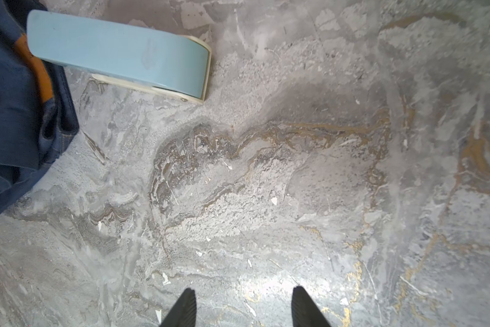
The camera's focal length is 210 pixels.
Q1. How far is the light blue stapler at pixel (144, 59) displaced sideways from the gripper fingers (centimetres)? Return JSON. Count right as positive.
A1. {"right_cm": -7.2}

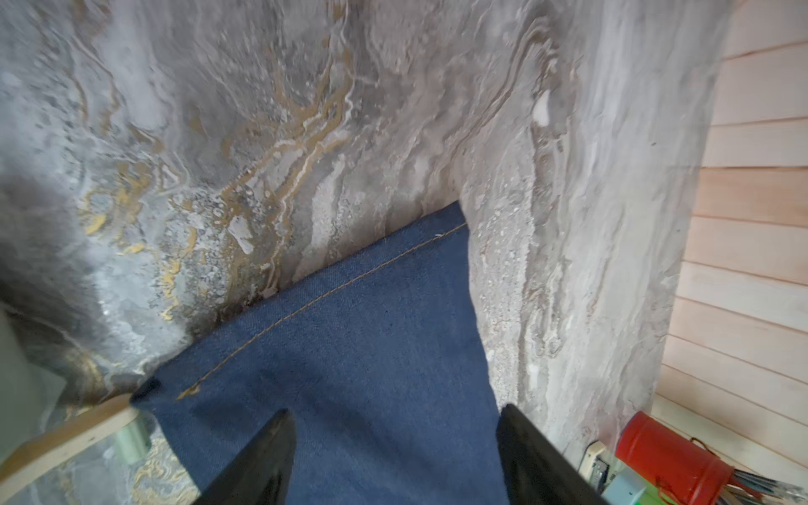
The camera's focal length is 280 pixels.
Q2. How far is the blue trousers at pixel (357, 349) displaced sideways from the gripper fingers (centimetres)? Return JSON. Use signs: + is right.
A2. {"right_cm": -2.3}

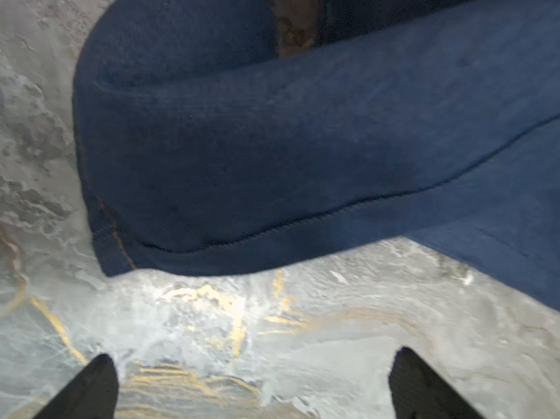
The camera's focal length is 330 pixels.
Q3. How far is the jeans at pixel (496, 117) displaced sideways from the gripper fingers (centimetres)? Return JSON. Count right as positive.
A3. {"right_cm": 5.7}

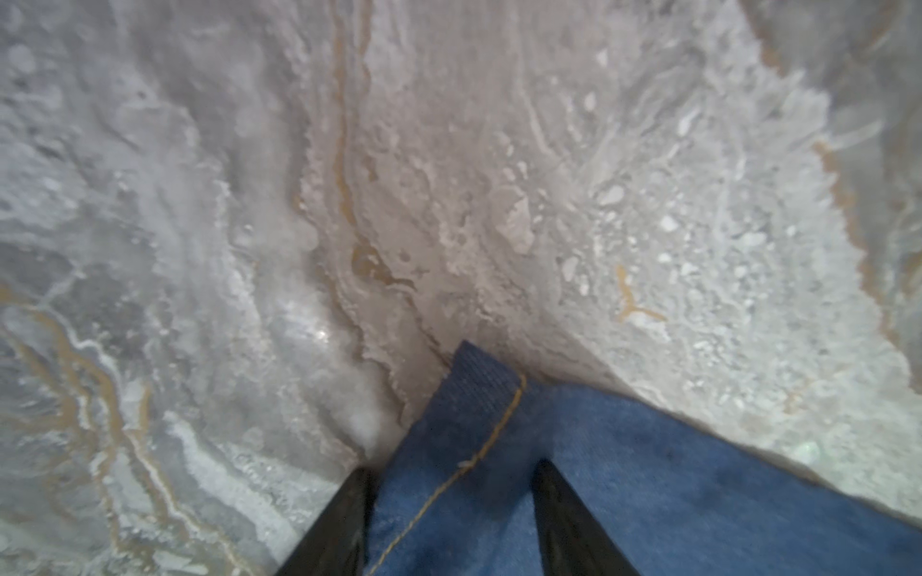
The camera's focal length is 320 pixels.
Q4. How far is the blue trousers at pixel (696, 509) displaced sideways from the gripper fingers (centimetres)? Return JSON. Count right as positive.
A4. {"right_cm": 7.8}

